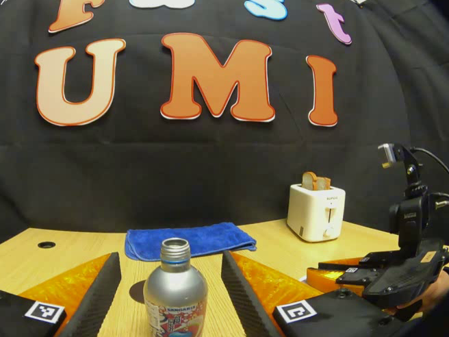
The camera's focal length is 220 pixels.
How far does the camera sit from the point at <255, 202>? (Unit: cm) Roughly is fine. ~77 centimetres
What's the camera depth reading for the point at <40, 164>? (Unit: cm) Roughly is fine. ~51 centimetres
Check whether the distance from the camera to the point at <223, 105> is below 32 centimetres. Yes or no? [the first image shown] no
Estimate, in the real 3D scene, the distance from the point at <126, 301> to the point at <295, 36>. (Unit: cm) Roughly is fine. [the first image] ~106 centimetres
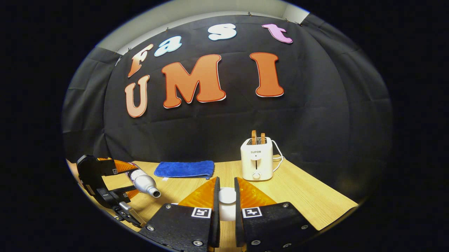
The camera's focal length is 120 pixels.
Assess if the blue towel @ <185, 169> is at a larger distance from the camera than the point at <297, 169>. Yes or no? yes
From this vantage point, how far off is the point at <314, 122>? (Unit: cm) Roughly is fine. ~49 centimetres
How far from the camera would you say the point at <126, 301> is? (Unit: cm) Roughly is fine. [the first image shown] ~30 centimetres
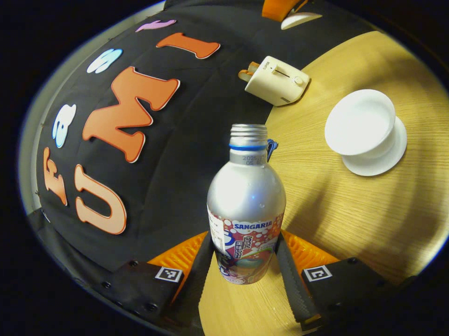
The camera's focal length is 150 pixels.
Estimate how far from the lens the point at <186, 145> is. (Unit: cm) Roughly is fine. ~53 centimetres
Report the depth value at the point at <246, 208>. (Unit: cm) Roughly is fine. ~9 centimetres
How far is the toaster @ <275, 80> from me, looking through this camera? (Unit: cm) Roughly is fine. ~35 centimetres
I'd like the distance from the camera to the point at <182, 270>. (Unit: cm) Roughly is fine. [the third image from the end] ~20 centimetres
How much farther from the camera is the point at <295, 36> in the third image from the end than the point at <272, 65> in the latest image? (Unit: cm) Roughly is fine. 38 centimetres
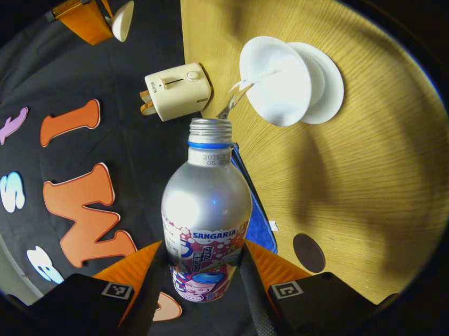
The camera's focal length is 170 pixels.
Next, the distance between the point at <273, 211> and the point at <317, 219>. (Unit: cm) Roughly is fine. ~14 centimetres
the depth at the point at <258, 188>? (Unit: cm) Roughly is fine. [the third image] ~9 centimetres
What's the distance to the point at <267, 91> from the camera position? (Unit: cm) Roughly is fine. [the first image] ~70 centimetres
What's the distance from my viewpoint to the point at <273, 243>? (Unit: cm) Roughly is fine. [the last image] ~37 centimetres
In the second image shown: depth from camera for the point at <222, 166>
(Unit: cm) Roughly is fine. ~59 centimetres
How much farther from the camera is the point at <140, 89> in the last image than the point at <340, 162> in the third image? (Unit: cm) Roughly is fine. 41 centimetres
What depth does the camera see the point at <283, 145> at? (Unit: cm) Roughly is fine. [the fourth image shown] ~26 centimetres
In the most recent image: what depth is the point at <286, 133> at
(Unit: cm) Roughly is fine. ~25 centimetres
